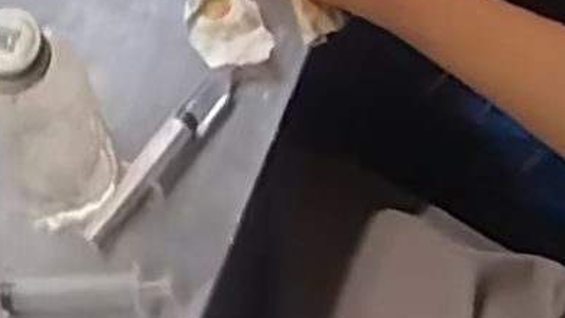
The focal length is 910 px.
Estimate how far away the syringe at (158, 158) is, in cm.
52.7
